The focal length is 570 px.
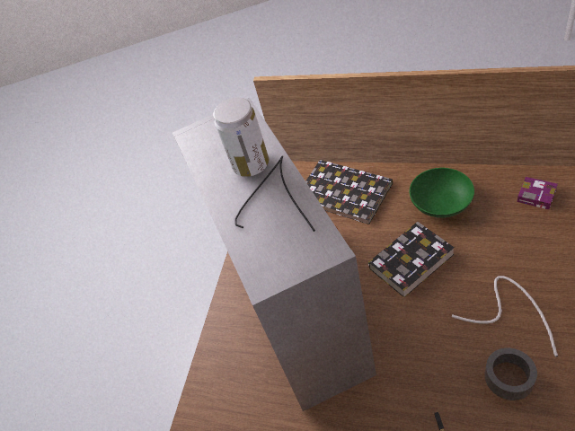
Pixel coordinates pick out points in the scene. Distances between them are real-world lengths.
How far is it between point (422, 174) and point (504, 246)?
30.6cm

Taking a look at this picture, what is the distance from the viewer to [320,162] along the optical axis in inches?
72.18

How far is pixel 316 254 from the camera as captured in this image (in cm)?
100.9

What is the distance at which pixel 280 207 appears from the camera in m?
1.092

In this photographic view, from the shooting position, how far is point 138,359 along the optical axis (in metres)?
2.231

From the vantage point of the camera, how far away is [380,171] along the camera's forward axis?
70.33 inches

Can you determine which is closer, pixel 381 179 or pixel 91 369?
pixel 381 179

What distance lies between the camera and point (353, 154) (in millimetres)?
2069

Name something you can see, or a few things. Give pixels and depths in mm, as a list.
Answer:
- book [348, 190]: 1737 mm

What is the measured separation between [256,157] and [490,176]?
87.0 cm

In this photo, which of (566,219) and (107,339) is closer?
(566,219)

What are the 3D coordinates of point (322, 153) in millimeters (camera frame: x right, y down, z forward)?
(130, -227, 2097)

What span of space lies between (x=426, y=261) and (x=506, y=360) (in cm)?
30.8

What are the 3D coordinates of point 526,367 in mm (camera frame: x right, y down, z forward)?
(535, 341, 1305)

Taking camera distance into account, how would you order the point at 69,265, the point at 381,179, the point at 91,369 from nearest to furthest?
the point at 381,179 < the point at 91,369 < the point at 69,265

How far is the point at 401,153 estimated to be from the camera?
2017 mm

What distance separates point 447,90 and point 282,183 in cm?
86.3

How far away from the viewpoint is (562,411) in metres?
1.264
